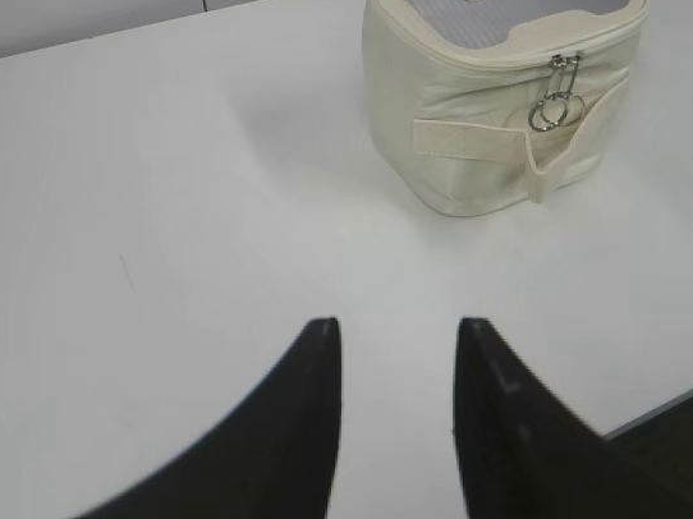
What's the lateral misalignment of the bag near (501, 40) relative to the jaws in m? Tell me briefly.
Roughly 0.068 m right for the bag near (501, 40).
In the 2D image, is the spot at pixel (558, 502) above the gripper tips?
No.
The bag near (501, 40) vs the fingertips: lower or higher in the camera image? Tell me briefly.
In the camera image, the bag near (501, 40) appears higher than the fingertips.
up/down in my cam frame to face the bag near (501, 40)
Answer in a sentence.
Go up to aim at the bag near (501, 40).
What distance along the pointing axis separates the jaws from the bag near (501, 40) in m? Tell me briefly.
0.298 m or so.
